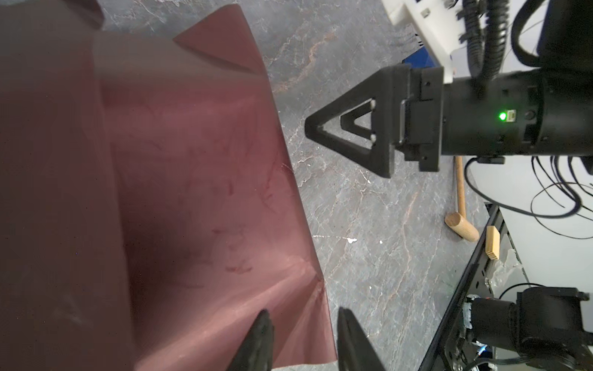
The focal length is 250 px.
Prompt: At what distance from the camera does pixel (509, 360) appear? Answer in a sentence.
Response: Pixel (509, 360) lies at roughly 0.352 meters from the camera.

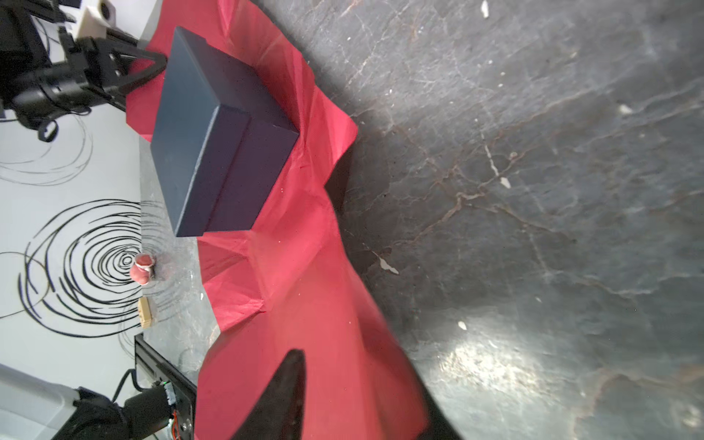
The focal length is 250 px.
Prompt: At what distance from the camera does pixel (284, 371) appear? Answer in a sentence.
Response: Pixel (284, 371) lies at roughly 0.079 meters from the camera.

